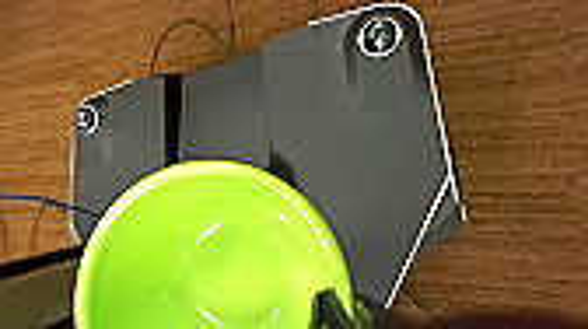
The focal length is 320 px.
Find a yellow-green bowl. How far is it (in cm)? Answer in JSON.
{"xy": [211, 250], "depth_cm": 15.7}
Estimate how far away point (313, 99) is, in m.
0.445
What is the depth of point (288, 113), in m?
0.455
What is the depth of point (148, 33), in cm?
85.0
